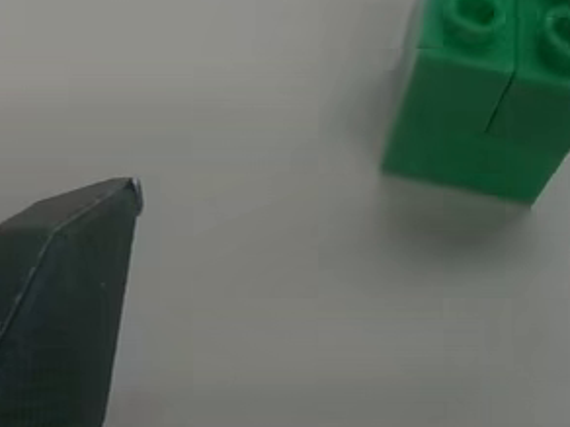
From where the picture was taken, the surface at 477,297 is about 12.9cm away.
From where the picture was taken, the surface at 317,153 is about 14.2cm away.
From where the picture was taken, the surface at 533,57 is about 12.1cm away.
